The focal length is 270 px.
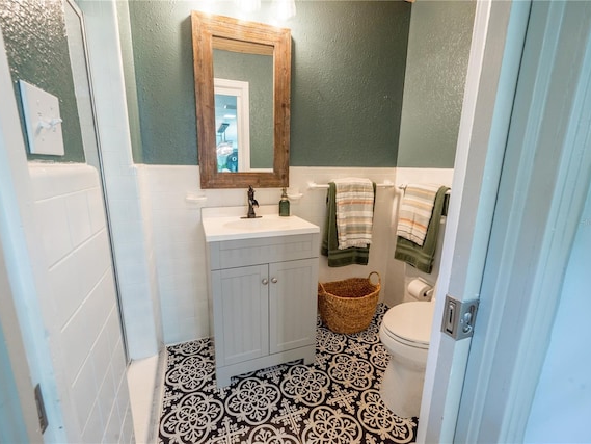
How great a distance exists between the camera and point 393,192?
2.17 meters

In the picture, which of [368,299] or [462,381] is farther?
[368,299]

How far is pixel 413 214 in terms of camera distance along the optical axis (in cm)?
183

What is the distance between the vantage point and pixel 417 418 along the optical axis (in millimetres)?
1348

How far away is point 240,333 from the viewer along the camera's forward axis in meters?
1.43

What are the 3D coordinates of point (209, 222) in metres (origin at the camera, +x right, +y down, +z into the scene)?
(-0.53, 0.00, 1.62)

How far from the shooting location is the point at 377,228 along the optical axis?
2.20 meters

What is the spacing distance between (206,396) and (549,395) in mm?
1426

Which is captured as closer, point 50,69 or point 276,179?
point 50,69

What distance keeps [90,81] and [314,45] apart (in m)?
1.29

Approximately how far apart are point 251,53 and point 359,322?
189cm

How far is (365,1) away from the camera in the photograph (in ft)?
5.90

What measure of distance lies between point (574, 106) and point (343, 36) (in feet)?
5.78

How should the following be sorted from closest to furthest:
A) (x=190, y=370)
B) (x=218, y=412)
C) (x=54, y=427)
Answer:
(x=54, y=427) → (x=218, y=412) → (x=190, y=370)

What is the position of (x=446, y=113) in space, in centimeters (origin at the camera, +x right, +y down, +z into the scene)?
(94, -68, 172)

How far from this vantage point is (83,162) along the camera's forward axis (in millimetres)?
651

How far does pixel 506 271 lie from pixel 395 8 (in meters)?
2.12

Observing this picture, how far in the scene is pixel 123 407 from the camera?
2.60 feet

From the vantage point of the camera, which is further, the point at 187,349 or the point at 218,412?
the point at 187,349

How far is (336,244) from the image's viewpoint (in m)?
1.98

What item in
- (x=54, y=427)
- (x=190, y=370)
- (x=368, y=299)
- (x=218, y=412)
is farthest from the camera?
(x=368, y=299)

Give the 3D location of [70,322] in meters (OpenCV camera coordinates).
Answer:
(-0.43, 0.19, 0.50)

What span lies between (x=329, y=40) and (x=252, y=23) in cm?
52
